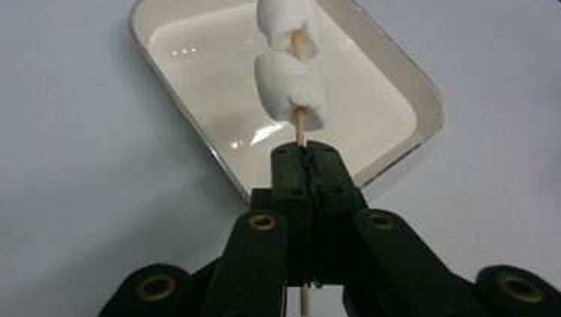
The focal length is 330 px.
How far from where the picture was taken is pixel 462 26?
0.297 m

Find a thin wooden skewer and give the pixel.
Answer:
(298, 122)

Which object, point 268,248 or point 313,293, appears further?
point 313,293

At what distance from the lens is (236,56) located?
198mm

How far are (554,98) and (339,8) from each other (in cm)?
20.6

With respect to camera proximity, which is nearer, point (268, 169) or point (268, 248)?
point (268, 248)

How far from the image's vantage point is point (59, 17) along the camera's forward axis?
17.6 cm

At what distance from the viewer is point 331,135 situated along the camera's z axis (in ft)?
0.624

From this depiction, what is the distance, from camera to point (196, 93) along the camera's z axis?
0.578 feet

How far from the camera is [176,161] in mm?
157

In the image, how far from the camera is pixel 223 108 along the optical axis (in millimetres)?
177

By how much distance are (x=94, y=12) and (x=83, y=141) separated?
86 mm

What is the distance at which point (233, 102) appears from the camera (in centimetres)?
18.1

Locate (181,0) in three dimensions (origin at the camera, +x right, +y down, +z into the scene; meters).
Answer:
(-0.058, -0.093, 0.190)

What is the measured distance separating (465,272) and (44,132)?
220 millimetres

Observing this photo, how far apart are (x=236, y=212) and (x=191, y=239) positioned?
0.078ft

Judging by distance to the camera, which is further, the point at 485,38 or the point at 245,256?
the point at 485,38

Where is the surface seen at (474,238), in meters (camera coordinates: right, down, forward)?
(0.110, 0.045, 0.188)
